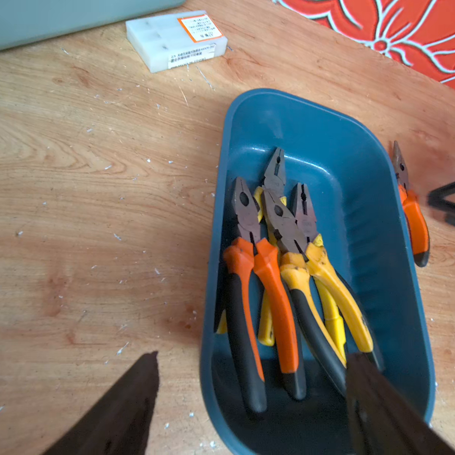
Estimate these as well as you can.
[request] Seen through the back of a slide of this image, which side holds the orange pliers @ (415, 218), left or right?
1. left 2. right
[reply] 1. left
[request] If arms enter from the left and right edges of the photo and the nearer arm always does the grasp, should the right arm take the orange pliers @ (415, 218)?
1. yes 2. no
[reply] 1. yes
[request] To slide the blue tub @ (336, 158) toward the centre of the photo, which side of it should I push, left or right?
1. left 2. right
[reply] 2. right
